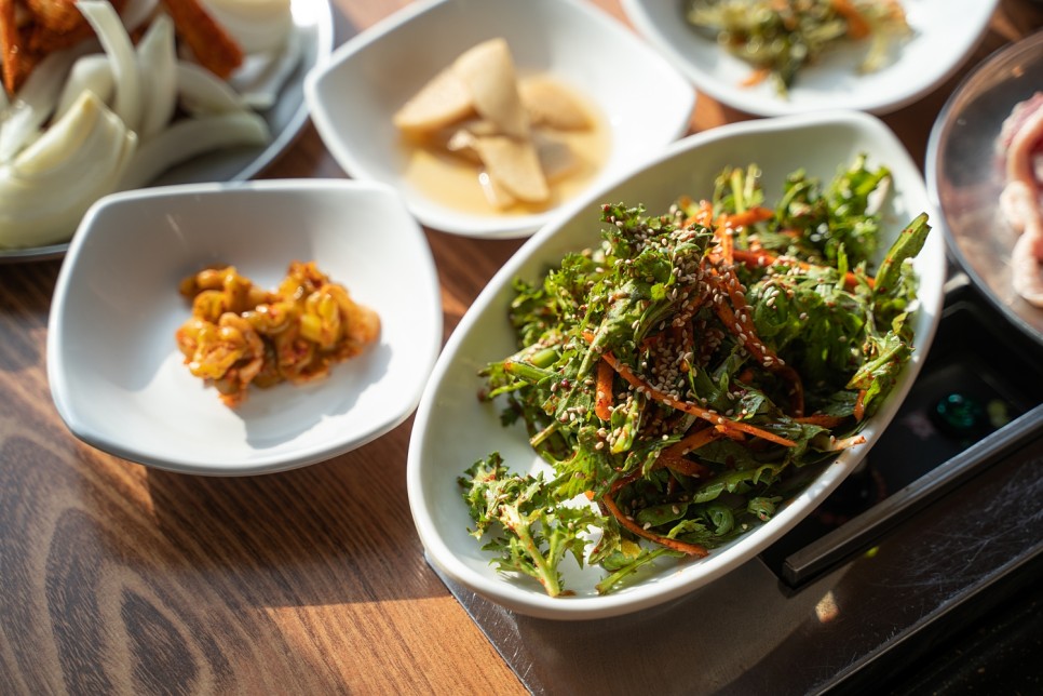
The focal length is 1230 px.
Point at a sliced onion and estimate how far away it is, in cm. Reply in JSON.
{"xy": [193, 143], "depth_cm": 43.0}
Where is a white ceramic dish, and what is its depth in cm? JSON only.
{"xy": [580, 228], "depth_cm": 36.6}
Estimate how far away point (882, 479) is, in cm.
37.0
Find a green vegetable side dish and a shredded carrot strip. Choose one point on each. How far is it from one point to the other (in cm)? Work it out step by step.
Green vegetable side dish: pixel (692, 373), depth ≈ 31.6 cm
Shredded carrot strip: pixel (692, 406), depth ≈ 31.5 cm
Difference across the image ≈ 0.9 cm
Depth difference = 31.6 - 31.5 = 0.1 cm
Straight-line distance = sqrt(difference across the image^2 + depth difference^2) = sqrt(0.9^2 + 0.1^2) = 0.9 cm
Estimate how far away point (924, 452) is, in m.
0.376
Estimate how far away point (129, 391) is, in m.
0.373
